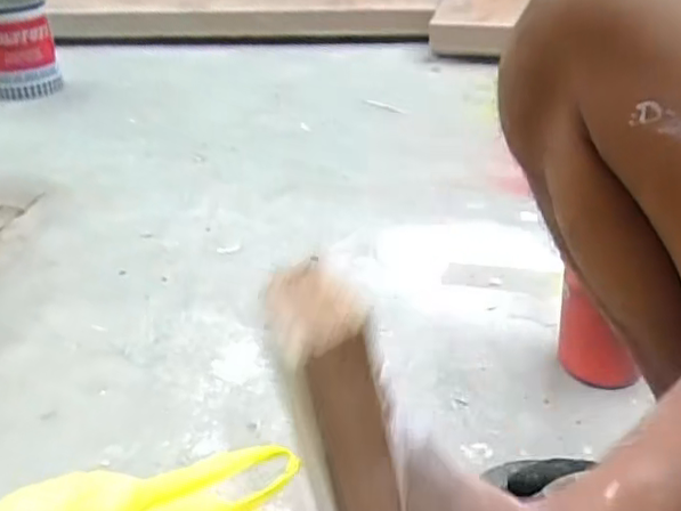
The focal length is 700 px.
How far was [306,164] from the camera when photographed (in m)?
1.222

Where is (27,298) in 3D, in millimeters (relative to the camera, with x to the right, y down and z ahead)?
(-404, 55, 924)

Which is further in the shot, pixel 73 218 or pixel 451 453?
pixel 73 218

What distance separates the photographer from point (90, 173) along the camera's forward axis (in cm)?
127.3

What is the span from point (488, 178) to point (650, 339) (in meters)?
0.753

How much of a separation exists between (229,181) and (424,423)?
0.620m

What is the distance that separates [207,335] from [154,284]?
0.471 ft

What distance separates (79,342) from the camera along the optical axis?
2.756 ft

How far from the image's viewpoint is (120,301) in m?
0.914

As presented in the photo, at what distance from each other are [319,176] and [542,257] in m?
0.424

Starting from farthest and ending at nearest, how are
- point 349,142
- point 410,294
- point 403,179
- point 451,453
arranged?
point 349,142, point 403,179, point 410,294, point 451,453

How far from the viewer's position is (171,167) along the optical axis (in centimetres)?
123.9

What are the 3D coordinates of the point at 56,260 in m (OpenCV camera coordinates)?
(-0.400, 0.007, 1.003)

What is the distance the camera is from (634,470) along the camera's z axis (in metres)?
0.270

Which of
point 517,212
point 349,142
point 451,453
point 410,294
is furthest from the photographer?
point 349,142

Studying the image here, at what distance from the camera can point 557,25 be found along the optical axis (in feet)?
1.374

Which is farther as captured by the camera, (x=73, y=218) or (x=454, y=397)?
(x=73, y=218)

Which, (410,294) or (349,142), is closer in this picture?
(410,294)

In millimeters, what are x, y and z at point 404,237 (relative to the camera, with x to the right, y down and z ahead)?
(95, -26, 1038)

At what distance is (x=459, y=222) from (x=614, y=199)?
0.659 meters

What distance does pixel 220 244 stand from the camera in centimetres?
103.3

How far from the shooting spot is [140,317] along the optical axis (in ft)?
2.906

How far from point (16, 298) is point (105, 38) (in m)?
1.462
